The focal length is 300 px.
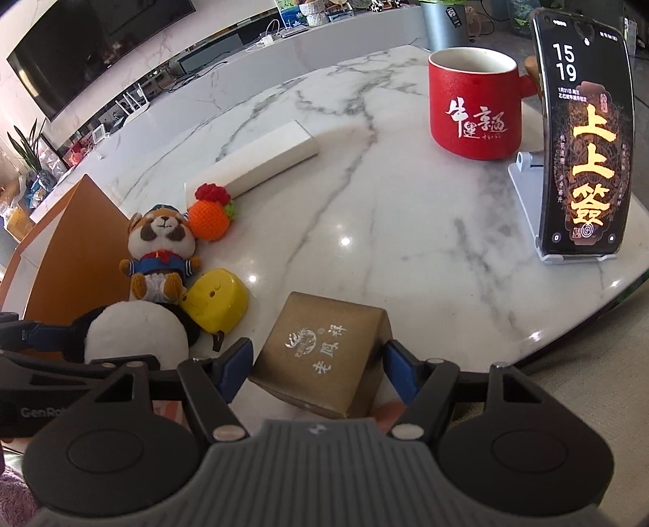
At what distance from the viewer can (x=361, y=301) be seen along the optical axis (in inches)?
8.11

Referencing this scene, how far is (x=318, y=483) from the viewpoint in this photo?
0.140 ft

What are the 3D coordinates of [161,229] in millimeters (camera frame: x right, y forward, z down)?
(-144, 247, -40)

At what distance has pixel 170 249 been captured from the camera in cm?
25.0

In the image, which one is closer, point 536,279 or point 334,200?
point 536,279

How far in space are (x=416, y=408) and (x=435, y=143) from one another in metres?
0.280

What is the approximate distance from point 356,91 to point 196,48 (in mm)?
1653

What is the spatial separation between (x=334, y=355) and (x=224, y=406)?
0.224ft

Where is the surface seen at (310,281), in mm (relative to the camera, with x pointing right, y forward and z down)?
(-7, 228, 6)

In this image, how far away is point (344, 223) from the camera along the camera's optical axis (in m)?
0.249

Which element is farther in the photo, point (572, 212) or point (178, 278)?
point (178, 278)

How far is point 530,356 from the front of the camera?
0.513 ft

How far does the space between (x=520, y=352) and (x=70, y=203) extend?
1.359ft

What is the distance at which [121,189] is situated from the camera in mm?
488

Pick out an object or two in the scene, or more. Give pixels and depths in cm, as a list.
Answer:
- marble table [385, 203]: 24.8 cm
- stand [529, 192]: 19.7 cm
- red mug [473, 108]: 19.3 cm
- brown gift box [325, 357]: 12.9 cm

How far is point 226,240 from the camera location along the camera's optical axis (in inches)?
11.25

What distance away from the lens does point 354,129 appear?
328mm
